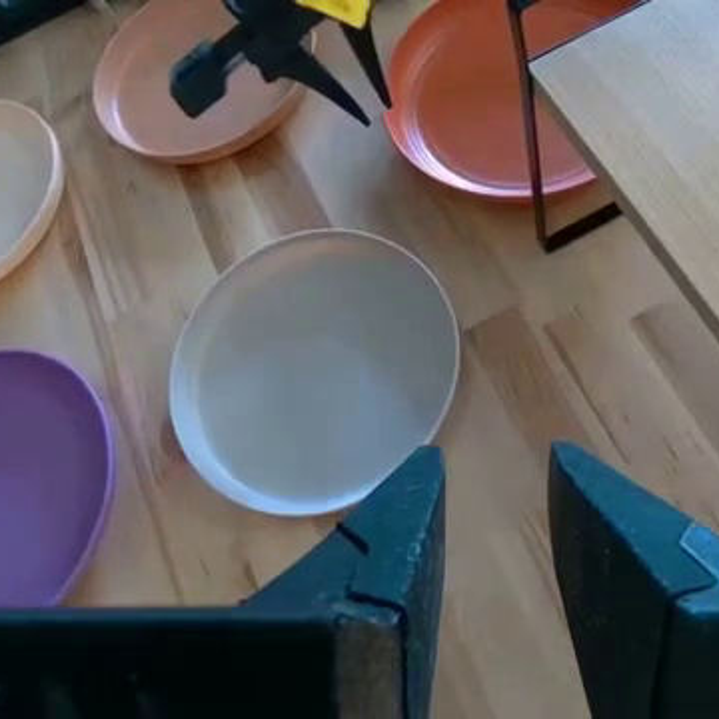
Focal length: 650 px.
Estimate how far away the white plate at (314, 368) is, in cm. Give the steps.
Real size ≈ 18.8 cm
Opposite edges: (195, 468), (427, 272)
Size in the image = √((427 - 195)² + (468 - 272)²) = 304 px
Depth = focal length × real size / size in the image = 650 × 18.8 / 304 = 40.2 cm
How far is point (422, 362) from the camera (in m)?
0.404
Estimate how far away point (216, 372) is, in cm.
42.8
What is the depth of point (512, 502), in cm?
37.0
